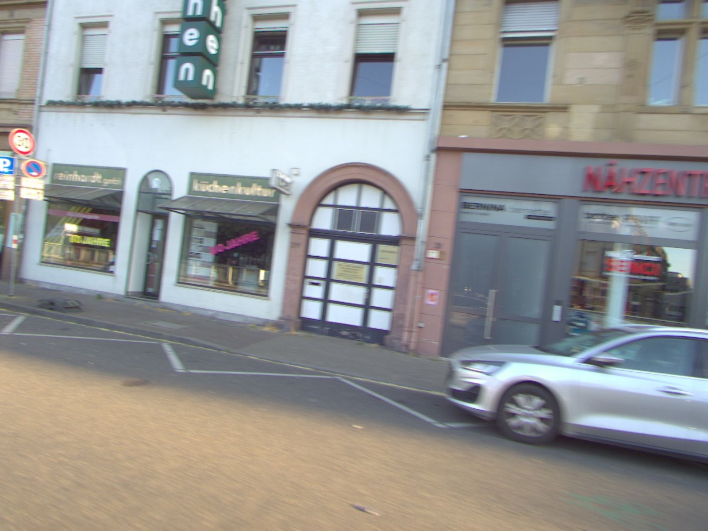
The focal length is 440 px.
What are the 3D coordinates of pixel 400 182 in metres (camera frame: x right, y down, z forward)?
(1.04, -1.81, 9.90)

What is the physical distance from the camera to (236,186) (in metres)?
11.1

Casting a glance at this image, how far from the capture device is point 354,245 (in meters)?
10.4

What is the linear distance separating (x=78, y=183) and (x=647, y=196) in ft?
46.5

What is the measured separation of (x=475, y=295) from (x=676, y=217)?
4062 millimetres

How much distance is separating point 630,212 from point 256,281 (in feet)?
30.5

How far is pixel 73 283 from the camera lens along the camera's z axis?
1232cm

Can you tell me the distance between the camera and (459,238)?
9544 mm

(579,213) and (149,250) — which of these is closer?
(579,213)

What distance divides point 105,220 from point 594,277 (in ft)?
44.3

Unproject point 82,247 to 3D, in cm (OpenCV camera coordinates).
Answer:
(-856, -54, 1366)

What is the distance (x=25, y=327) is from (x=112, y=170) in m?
5.69

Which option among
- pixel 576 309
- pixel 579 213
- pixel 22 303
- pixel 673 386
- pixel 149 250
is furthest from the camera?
pixel 149 250

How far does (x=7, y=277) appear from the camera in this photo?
510 inches

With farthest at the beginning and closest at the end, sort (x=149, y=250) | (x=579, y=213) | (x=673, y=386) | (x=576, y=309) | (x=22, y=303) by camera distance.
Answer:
1. (x=149, y=250)
2. (x=576, y=309)
3. (x=22, y=303)
4. (x=579, y=213)
5. (x=673, y=386)

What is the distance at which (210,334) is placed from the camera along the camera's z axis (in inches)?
352

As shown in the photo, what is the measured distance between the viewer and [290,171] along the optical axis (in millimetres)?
10684

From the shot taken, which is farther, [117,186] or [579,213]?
[117,186]

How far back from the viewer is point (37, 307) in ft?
31.2

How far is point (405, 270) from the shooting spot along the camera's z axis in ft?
32.0

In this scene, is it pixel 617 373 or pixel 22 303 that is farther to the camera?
pixel 22 303

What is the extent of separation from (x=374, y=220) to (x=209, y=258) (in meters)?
4.65

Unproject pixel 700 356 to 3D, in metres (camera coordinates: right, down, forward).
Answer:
(3.62, 0.92, 4.59)
